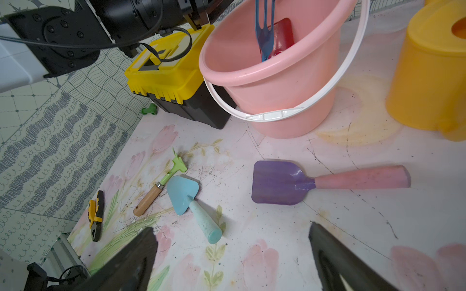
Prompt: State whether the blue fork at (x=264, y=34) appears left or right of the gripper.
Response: Right.

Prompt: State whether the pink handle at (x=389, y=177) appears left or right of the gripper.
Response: Right.

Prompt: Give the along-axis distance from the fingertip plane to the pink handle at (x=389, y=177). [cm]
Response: 9.7 centimetres.

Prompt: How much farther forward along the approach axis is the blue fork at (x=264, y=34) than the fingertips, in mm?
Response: 295 millimetres.

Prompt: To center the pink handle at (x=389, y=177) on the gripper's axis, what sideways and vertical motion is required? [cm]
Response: 19.0 centimetres right, then 3.6 centimetres down.

